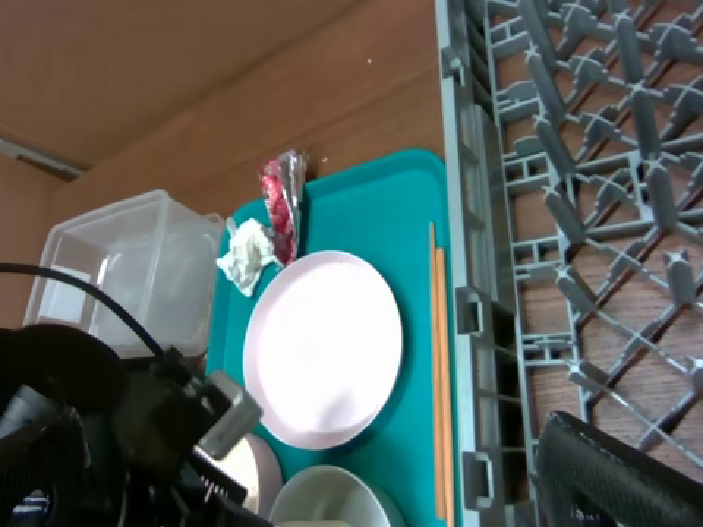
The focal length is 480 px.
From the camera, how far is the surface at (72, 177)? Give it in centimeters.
100.5 cm
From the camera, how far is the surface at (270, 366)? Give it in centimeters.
49.3 cm
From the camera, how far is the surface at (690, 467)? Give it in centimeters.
28.7 cm
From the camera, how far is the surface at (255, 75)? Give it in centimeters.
68.1 cm
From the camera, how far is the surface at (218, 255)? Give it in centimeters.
57.5 cm
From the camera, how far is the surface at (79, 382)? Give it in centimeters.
19.9 cm
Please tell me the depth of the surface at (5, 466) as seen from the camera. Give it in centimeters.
6.7 cm
